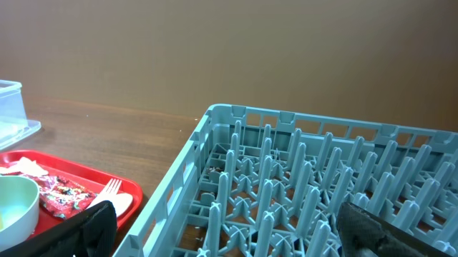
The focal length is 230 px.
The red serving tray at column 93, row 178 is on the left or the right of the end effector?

Left for the red serving tray at column 93, row 178.

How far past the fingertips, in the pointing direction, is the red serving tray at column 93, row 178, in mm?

It's 234 mm.

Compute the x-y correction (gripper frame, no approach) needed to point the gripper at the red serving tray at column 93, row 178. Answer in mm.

Shift 219 mm left and 161 mm down.

